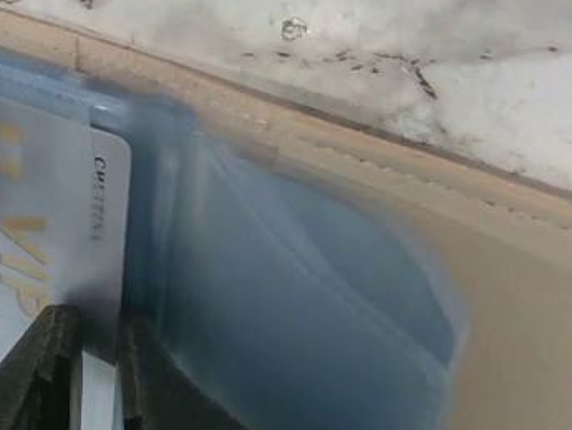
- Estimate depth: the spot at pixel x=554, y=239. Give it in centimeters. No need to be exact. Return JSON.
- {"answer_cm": 11}
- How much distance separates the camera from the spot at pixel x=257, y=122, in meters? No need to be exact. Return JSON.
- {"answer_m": 0.12}
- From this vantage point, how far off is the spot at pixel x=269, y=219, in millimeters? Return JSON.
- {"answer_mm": 123}
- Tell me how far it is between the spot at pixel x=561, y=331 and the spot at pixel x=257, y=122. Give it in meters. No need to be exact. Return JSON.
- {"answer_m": 0.05}
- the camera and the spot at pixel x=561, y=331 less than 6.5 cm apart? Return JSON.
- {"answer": false}
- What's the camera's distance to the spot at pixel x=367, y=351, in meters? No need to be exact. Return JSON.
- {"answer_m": 0.12}
